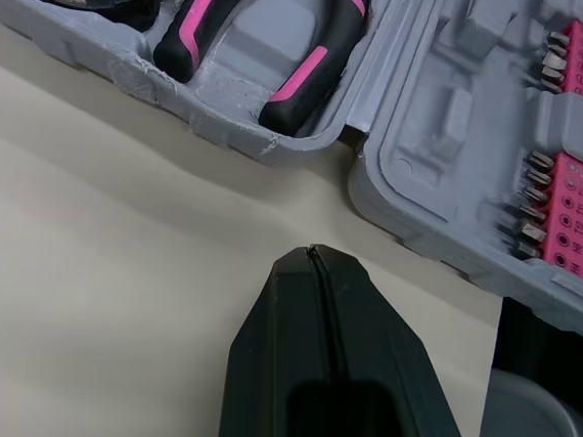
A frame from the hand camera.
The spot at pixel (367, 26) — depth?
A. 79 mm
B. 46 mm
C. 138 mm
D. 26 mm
C
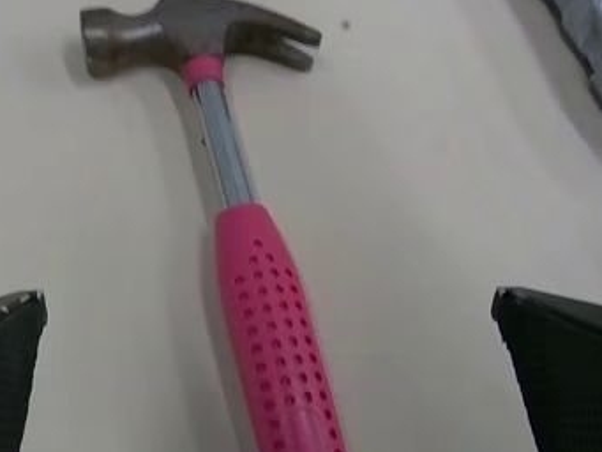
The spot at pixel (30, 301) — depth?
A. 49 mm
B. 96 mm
B
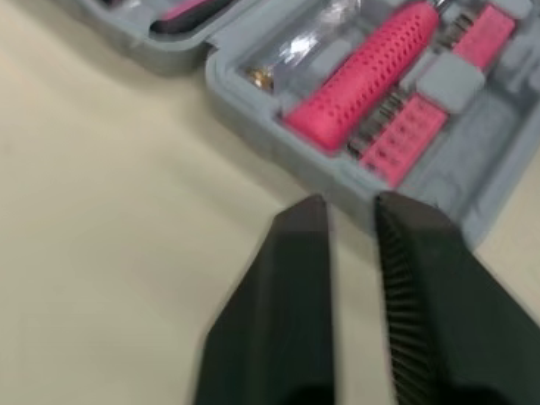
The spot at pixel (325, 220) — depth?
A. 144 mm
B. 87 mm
B
